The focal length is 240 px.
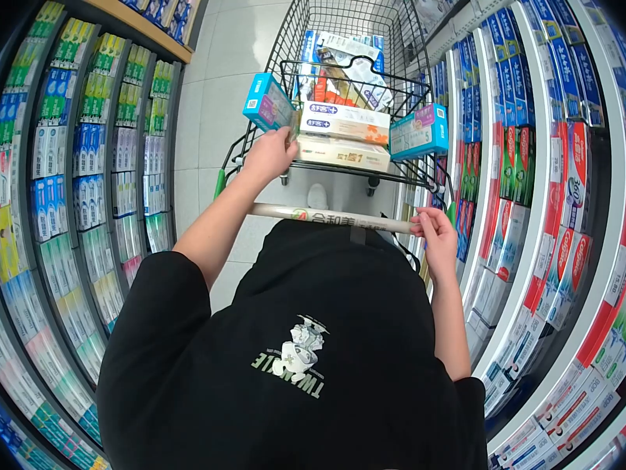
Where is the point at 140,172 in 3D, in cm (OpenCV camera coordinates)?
(-99.8, -37.2, 109.5)

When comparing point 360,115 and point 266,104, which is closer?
point 266,104

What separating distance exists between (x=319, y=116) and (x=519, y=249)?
0.637 m

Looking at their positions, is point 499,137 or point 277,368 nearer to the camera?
point 277,368

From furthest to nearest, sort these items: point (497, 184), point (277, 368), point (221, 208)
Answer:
point (497, 184)
point (221, 208)
point (277, 368)

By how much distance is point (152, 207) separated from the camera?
1207 mm

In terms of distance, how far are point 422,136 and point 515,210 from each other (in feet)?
1.060

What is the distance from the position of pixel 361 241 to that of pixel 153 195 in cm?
134.5

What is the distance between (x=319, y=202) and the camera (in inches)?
53.25

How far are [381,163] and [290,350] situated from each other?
47.9 centimetres

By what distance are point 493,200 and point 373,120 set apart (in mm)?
417

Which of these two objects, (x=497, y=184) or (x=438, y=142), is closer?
(x=438, y=142)

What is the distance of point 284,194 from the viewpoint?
4.596 ft

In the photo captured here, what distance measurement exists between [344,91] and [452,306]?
0.778m

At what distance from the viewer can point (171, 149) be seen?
1293 millimetres

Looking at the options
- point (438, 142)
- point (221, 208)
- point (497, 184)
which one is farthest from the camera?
point (497, 184)

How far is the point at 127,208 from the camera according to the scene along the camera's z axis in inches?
40.05

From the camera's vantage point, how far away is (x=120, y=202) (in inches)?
37.57

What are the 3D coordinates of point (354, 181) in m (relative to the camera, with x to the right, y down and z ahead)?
(0.235, -0.303, 1.330)

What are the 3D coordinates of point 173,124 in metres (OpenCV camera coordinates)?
(-0.920, -0.735, 1.263)

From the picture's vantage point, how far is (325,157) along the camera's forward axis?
1.758 feet

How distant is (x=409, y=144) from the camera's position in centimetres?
57.2

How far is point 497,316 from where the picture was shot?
1.613 ft
